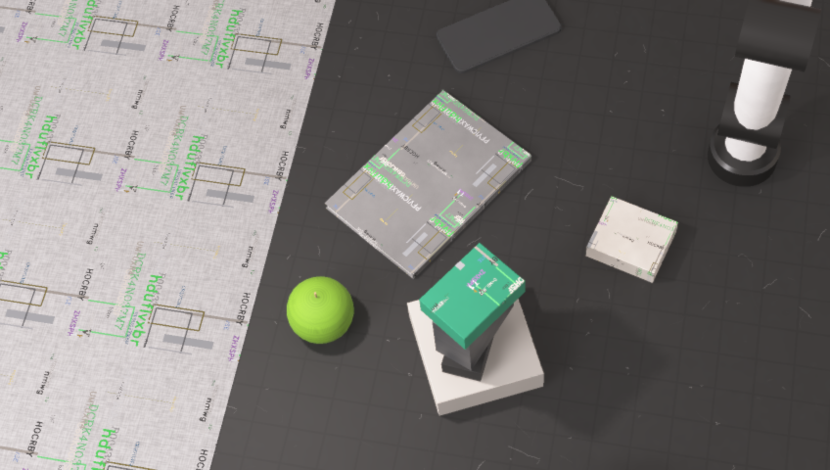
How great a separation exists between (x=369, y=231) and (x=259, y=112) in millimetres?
973

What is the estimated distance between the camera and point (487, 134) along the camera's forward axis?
1.72m

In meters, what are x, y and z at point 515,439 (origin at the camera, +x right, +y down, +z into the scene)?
(0.111, 0.225, 1.555)

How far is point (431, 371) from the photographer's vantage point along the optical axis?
5.103 ft

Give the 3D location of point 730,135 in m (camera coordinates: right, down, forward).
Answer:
(0.359, -0.113, 1.607)

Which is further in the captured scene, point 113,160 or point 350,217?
point 113,160

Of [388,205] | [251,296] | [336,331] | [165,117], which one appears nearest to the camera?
[336,331]

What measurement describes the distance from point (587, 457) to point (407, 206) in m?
0.37

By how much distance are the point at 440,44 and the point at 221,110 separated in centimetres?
88.9

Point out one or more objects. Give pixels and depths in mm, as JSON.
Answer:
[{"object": "book", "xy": [428, 183], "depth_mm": 1695}]

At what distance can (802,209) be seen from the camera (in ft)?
5.45

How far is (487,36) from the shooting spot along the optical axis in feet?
5.88

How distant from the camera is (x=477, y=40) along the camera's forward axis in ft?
5.88

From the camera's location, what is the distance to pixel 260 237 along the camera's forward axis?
2.47m

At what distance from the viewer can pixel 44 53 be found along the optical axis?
2.68m

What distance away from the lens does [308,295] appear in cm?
157.5

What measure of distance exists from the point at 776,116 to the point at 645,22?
0.929 feet

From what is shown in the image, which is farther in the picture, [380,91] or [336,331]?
[380,91]
